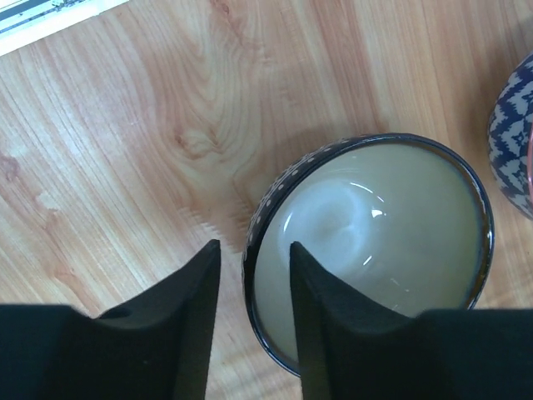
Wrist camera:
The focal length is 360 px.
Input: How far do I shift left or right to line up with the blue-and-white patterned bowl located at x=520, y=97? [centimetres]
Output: 12.1 centimetres to the right
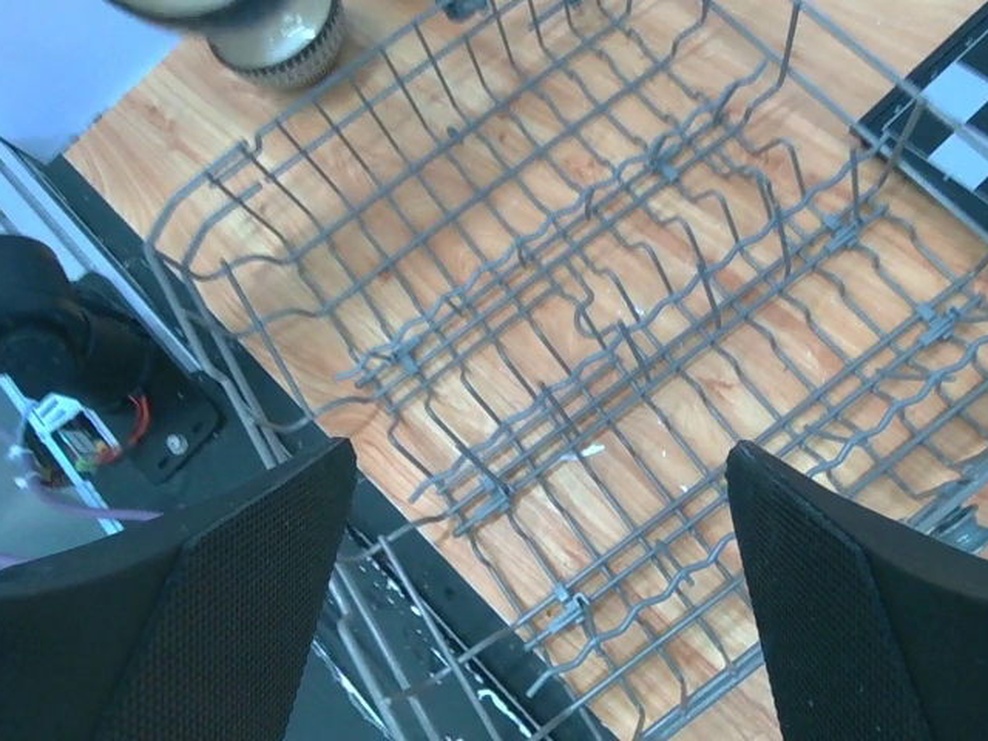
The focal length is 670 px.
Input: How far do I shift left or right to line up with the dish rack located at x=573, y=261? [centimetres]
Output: 1.1 centimetres to the right
